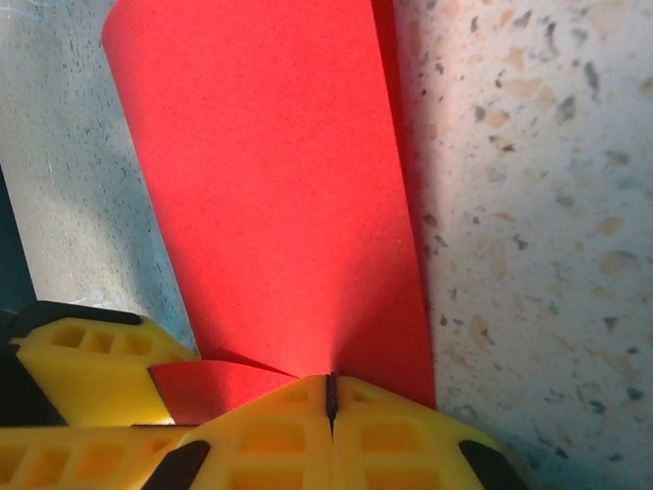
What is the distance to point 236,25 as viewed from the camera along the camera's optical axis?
89mm

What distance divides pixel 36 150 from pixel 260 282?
31.3cm

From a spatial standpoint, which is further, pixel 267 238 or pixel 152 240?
pixel 152 240

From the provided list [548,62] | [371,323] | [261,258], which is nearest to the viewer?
[548,62]

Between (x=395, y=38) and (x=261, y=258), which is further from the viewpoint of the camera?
(x=261, y=258)

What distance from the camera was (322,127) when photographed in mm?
79

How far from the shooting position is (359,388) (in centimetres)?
8.2

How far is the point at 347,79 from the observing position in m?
0.072

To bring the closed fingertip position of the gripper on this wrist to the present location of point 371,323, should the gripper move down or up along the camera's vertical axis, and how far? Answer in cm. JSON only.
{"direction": "up", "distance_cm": 1.9}

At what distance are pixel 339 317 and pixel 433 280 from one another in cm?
2.7

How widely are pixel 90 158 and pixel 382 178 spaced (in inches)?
7.63

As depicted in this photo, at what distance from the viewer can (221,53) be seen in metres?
0.095

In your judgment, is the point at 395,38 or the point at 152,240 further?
the point at 152,240

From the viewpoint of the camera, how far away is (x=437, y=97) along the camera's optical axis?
6.1cm

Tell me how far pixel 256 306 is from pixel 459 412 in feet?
0.204

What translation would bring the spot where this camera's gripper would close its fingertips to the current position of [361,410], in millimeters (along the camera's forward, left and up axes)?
(-21, -5, 5)

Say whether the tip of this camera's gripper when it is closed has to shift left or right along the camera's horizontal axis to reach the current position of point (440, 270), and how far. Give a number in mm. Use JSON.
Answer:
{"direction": "right", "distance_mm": 18}

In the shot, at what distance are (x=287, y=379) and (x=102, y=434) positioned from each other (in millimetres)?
53

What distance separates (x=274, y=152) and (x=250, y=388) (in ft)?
0.246

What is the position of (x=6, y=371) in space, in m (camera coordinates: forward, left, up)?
(0.128, 0.104, -0.039)

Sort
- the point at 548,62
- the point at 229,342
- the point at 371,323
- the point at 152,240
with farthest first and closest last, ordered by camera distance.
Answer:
1. the point at 152,240
2. the point at 229,342
3. the point at 371,323
4. the point at 548,62

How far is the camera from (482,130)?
5.7 cm

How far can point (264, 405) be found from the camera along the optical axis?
74 mm

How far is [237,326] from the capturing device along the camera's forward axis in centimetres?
12.4

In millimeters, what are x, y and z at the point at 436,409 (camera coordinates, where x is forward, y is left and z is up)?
(75, -20, -30)

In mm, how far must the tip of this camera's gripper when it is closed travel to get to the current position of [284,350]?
22

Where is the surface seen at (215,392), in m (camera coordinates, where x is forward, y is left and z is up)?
(0.139, 0.039, -0.050)
